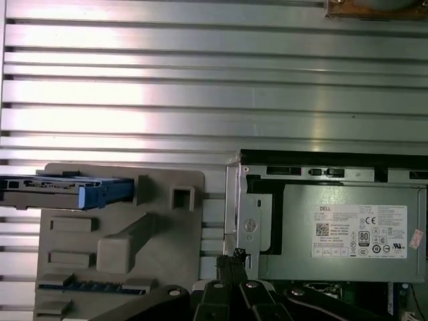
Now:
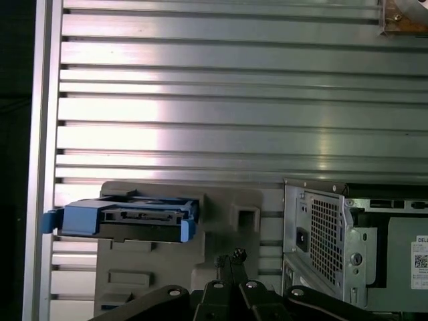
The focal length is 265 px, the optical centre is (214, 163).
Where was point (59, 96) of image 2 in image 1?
[3, 78]
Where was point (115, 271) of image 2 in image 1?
[56, 252]
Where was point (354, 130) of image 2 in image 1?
[299, 111]
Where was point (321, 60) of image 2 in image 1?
[266, 42]
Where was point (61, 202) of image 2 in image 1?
hidden
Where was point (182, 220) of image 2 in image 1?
[82, 187]
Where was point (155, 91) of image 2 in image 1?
[100, 73]
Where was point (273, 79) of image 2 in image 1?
[217, 61]
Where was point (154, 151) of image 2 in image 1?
[100, 133]
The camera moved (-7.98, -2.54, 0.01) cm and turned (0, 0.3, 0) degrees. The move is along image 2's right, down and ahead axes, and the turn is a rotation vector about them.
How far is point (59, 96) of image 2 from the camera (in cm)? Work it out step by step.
Same point in image 1: (3, 78)
Lens distortion: small
With the camera's turn undone = (3, 78) rotated by (0, -0.3, 0) degrees = (1, 78)
Disparity in x = 1 - 59 = -58 px
Pixels from centre = 1 - 214 = -213 px
Depth = (focal length * move right - pixels from centre * move ahead) / disparity = (265 * (-7.98) - (-213) * 0.01) / (-58) = (-2114.7 - (-2.13)) / (-58) = -2112.57 / (-58) = 36.4 cm
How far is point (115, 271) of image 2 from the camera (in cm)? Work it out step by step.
Same point in image 1: (56, 252)
Lens distortion: small
With the camera's turn undone = (56, 252) rotated by (0, -0.3, 0) degrees = (54, 252)
Disparity in x = 54 - 115 = -61 px
Pixels from centre = 54 - 214 = -160 px
Depth = (focal length * move right - pixels from centre * move ahead) / disparity = (265 * (-7.98) - (-160) * 0.01) / (-61) = (-2114.7 - (-1.6)) / (-61) = -2113.1 / (-61) = 34.6 cm
